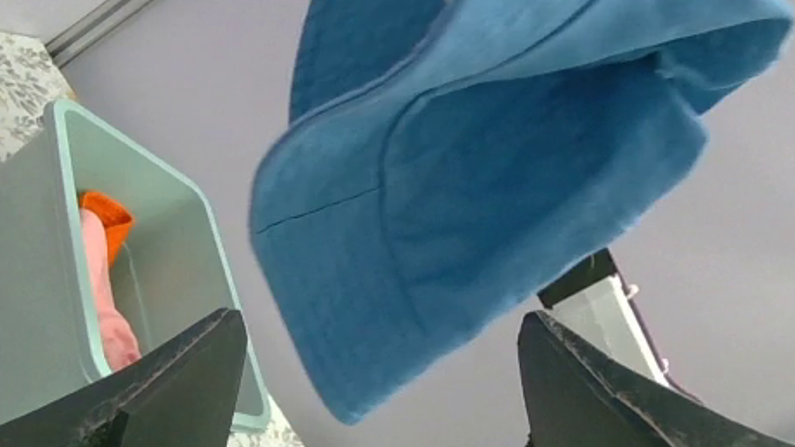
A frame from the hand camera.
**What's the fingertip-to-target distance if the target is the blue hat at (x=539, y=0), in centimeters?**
9.9 cm

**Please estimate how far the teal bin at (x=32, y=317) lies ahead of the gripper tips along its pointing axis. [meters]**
0.187 m

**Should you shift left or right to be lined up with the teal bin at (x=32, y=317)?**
Left

